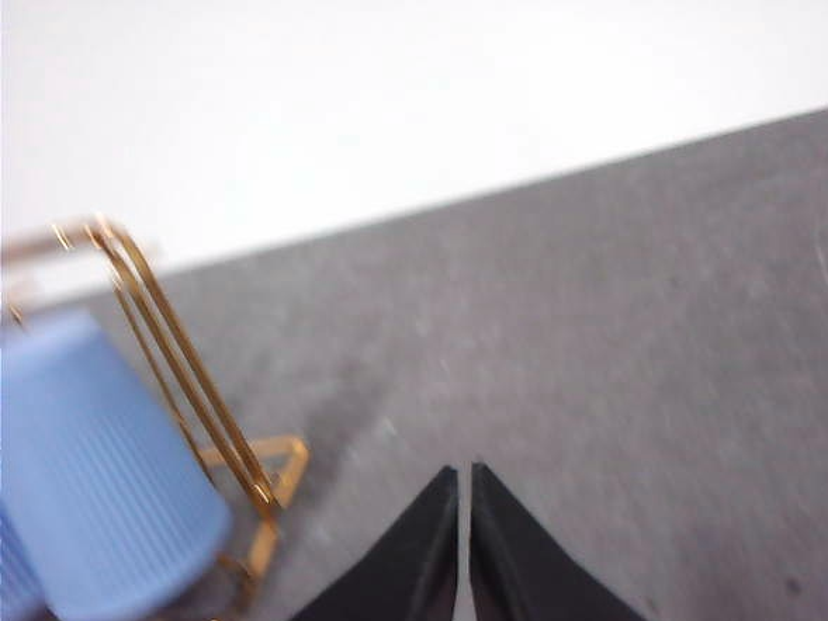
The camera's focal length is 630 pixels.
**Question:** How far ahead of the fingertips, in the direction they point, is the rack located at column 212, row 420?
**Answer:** Roughly 17.7 centimetres ahead of the tips.

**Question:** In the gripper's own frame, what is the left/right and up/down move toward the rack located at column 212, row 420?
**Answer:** The sideways and vertical offset from the gripper's axis to the rack located at column 212, row 420 is 12.5 centimetres left and 8.3 centimetres down.

